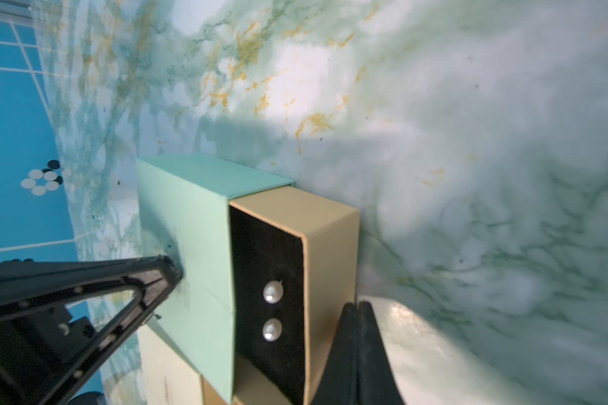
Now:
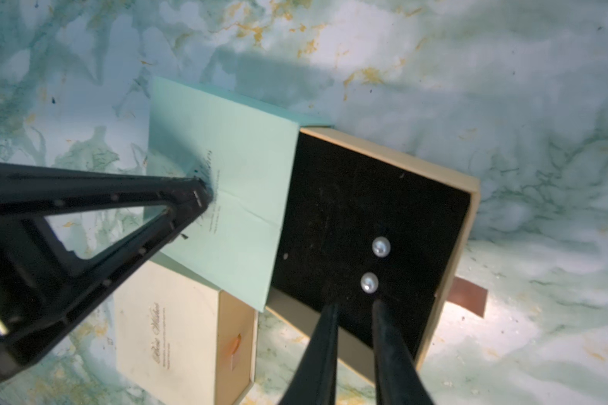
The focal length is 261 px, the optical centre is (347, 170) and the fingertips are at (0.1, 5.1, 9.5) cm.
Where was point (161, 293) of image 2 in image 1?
[166, 367]
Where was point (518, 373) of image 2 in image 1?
out of view
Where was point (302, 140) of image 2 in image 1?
[232, 211]
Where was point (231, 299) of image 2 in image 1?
[207, 384]
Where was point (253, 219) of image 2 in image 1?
[211, 297]
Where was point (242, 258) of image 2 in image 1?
[208, 340]
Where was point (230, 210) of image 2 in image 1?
[195, 286]
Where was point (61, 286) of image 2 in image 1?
[48, 374]
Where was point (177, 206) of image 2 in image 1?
[143, 288]
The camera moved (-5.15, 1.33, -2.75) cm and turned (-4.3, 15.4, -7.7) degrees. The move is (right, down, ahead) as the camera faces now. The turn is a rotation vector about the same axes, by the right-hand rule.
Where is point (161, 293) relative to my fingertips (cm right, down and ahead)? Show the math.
Match in image 1: (166, 367)
Lens distortion: small
With the camera's turn undone = (166, 367) rotated by (4.3, -15.4, 7.7) degrees = (18, 352)
Disparity in x = 18 - 161 = -143 px
Pixels from centre = 18 - 347 = -329 px
Depth = (focal length × move right - pixels from centre × move ahead) / disparity = (261 × (-5.15) - (-329) × (-2.75)) / (-143) = (-1344.15 - 904.75) / (-143) = -2248.9 / (-143) = 15.7 cm
Right of the camera ≈ -11.3 cm
Down from the camera ≈ 7.0 cm
Offset = (right, down, depth) - fingertips = (-11.3, 7.0, 15.7) - (0.1, 5.1, 9.5) = (-11.4, 1.9, 6.2) cm
Between the fingers? no
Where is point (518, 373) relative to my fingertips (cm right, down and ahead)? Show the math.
Match in image 1: out of view, so can't triangulate
Depth by eye ≈ 12.5 cm
Right of the camera ≈ 8.2 cm
Down from the camera ≈ 9.2 cm
Offset = (right, down, depth) - fingertips = (8.2, 9.2, 12.5) - (0.1, 5.1, 9.5) = (8.1, 4.1, 3.0) cm
Between the fingers? no
